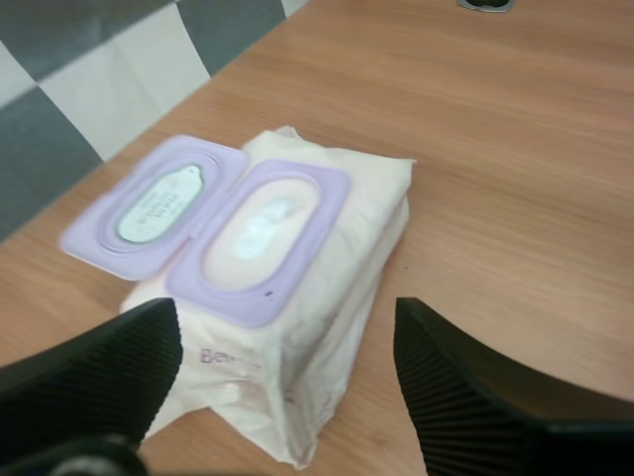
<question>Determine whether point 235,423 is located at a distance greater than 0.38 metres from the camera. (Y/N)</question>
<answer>N</answer>
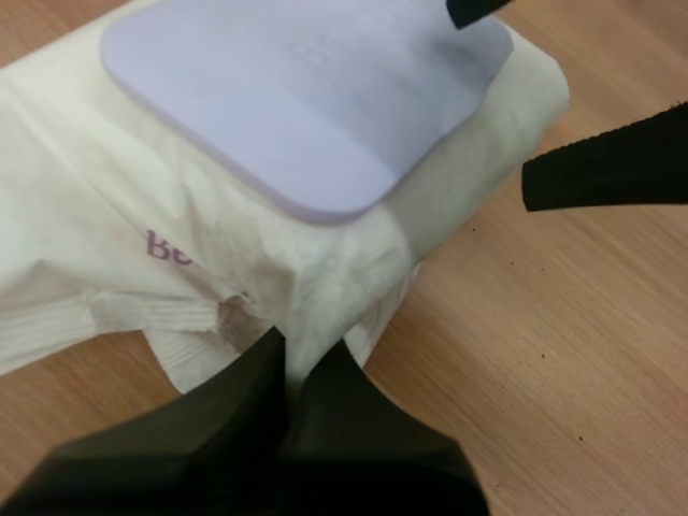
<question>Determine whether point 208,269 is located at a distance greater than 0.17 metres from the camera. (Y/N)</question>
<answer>N</answer>
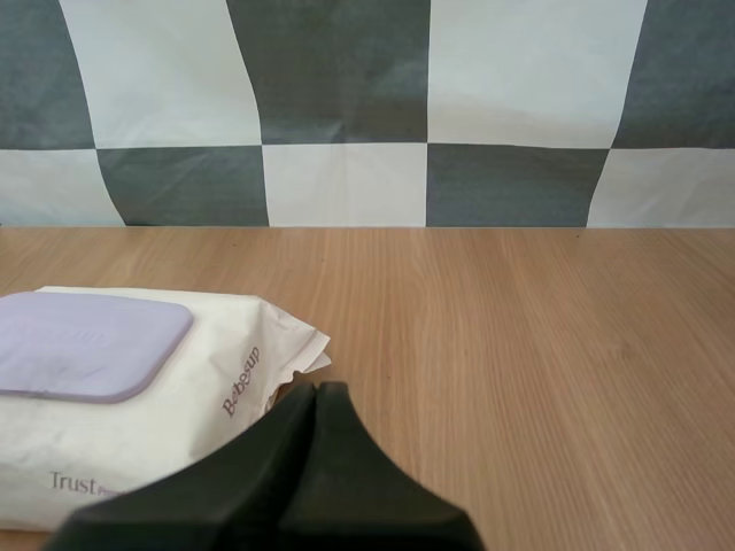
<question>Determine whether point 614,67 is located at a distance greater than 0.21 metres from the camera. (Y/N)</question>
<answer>Y</answer>
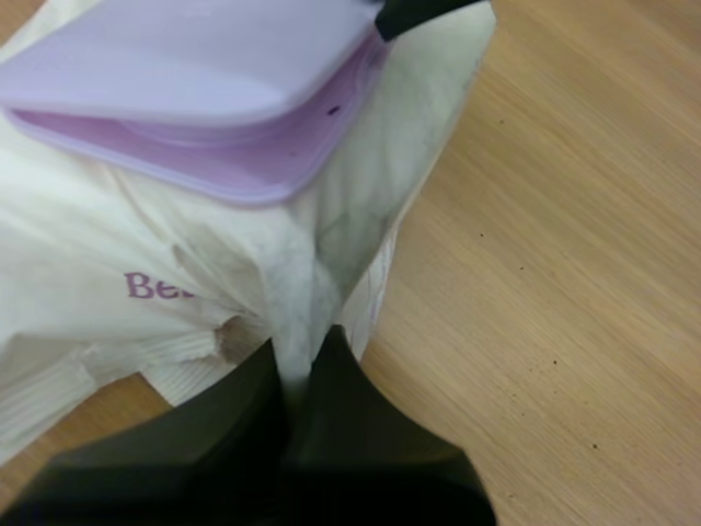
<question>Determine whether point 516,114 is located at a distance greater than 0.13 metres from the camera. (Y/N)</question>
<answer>Y</answer>
